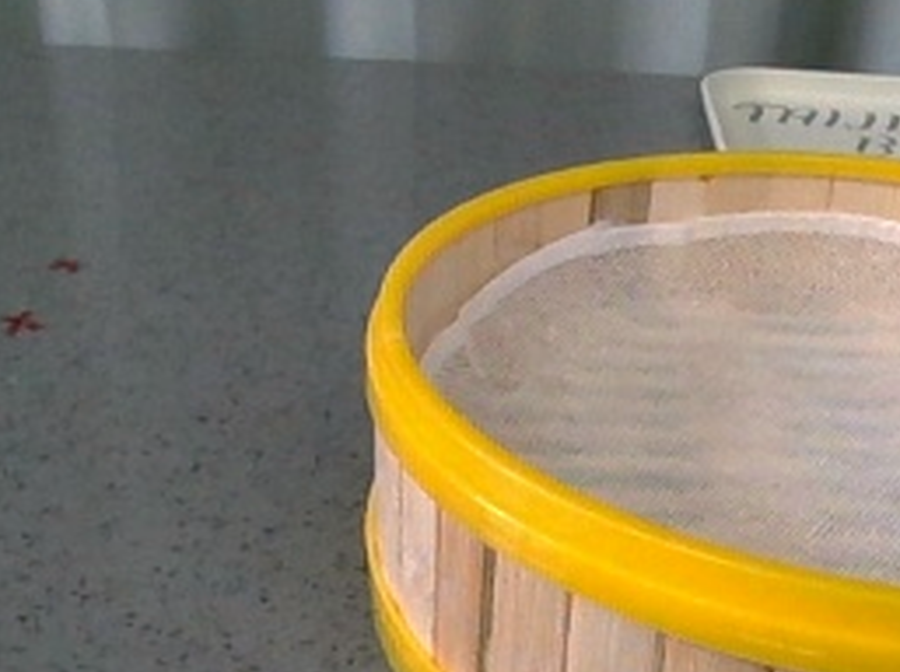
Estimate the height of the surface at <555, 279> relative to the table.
4.4 centimeters
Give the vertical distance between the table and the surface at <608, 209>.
5.8 centimeters
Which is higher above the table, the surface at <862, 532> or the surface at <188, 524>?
The surface at <862, 532>
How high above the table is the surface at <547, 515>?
6.3 centimeters
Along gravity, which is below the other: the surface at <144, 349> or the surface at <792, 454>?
The surface at <144, 349>
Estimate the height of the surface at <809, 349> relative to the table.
3.0 centimeters
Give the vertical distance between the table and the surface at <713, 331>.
3.1 centimeters
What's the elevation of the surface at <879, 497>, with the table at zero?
2.9 centimeters
